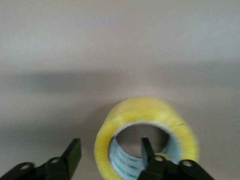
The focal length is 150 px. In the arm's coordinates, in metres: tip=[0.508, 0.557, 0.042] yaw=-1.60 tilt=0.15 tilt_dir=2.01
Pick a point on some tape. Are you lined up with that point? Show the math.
Tape: pixel (142, 107)
Where the gripper would land: (111, 143)
Error right in the picture ≈ 0.035 m
Error up in the picture ≈ 0.044 m
Picture right, in the arm's axes = (cos(yaw), sin(yaw)) = (cos(-1.60), sin(-1.60)) = (-0.029, -1.000)
Picture up, in the arm's axes = (-sin(yaw), cos(yaw)) = (1.000, -0.029)
Move = error right × picture right + error up × picture up = 0.035 × (-0.029, -1.000) + 0.044 × (1.000, -0.029) = (0.043, -0.036) m
Goal = tip + move = (0.508, 0.557) + (0.043, -0.036) = (0.551, 0.521) m
Length of the move = √(0.043² + (-0.036)²) = 0.056 m
Lined up (within 0.02 m)? 0.056 ≥ 0.02, so no
